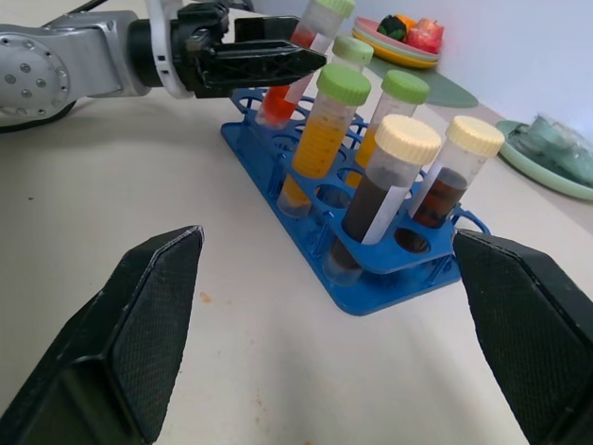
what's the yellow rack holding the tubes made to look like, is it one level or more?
the rack is actually blue, not yellow, and it has more than one level.

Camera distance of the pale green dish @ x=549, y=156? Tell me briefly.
About 51.0 cm.

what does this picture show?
it shows a robot gripper reaching over a blue rack of capped tubes on a pale table, seen from between another gripper's dark fingers.

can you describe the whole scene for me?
a blue rack holding capped plastic tubes of red, orange and dark contents sits on a pale table, with a robot arm's gripper reaching in at one of the tubes from the left. two dark gripper fingers frame the bottom of the view. behind the rack there are some plates, including a stack with colourful food-like items on top.

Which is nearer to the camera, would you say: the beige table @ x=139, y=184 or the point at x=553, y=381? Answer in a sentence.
The point at x=553, y=381 is closer to the camera.

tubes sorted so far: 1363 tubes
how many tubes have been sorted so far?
1363 tubes have been sorted so far.

